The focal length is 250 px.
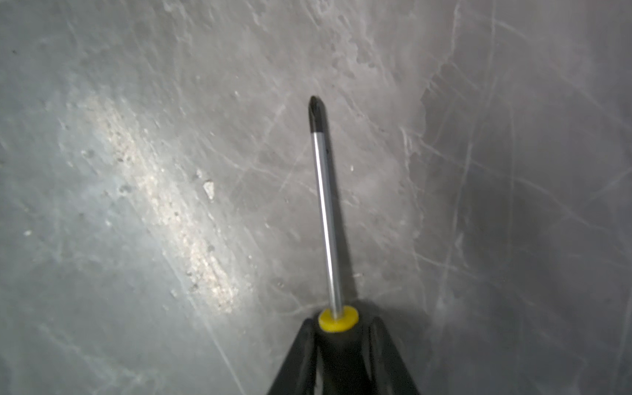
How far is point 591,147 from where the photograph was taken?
9.6 centimetres

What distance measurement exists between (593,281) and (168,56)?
0.629ft

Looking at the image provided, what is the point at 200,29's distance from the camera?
0.088 metres

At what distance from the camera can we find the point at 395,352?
0.074 meters

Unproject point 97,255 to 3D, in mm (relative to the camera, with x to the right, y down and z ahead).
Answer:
(-75, 19, 93)

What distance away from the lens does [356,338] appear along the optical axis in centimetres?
8.8

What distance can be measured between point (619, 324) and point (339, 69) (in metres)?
0.162

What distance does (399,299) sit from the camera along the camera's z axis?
98 millimetres

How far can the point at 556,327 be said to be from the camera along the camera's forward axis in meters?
0.102

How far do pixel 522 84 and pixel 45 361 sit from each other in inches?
7.89

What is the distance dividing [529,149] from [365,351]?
3.97 inches

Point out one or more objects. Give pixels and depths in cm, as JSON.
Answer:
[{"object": "screwdriver", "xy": [327, 211], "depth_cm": 9.3}]

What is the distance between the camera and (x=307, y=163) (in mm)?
93

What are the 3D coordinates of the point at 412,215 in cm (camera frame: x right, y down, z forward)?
(3.8, 0.6, 9.6)

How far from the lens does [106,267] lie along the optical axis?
0.306ft
